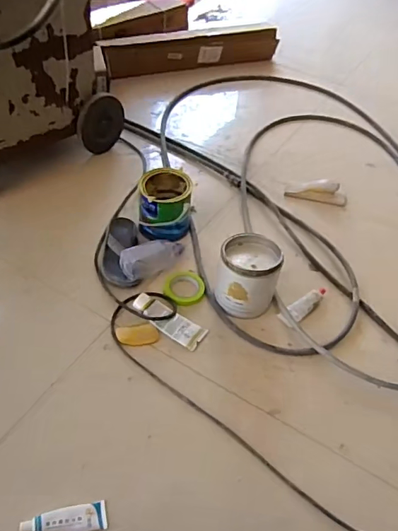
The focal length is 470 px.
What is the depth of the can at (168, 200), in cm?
134.3
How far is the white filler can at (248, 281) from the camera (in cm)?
117.4
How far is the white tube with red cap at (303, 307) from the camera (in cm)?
120.6
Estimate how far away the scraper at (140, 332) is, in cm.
113.9
